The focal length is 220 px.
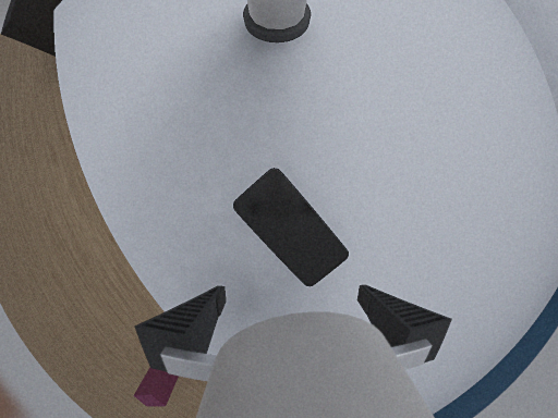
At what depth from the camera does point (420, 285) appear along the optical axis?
0.961ft

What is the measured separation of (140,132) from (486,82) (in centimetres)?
59.8

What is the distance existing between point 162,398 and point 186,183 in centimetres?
139.8

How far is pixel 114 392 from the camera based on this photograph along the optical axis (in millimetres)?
1210

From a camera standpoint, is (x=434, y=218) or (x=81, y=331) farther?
(x=81, y=331)

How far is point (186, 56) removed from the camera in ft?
0.767

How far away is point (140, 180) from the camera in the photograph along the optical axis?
0.261 metres

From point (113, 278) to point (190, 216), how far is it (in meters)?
1.160

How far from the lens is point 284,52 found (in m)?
0.236

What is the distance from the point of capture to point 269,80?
0.243 m

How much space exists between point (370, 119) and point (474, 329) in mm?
536

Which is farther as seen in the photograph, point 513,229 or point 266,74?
point 513,229

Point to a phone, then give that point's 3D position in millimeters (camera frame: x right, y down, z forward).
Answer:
[290,228], at (14, 23, 266)

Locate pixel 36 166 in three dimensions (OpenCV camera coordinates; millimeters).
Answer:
(-1705, -303, 855)

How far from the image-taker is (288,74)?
24.2 centimetres

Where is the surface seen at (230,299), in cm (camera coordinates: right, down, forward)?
(-6.9, 12.9, 29.1)

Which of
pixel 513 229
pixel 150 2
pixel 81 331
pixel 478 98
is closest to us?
pixel 150 2

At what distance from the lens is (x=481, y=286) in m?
0.301
